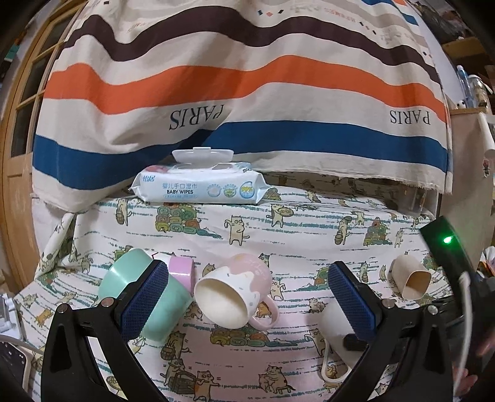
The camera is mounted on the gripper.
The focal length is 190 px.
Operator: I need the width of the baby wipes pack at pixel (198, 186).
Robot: Approx. 9.1 centimetres
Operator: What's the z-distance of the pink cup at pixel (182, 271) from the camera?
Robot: Approx. 25.8 centimetres
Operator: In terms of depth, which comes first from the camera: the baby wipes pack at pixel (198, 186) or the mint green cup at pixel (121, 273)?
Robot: The mint green cup
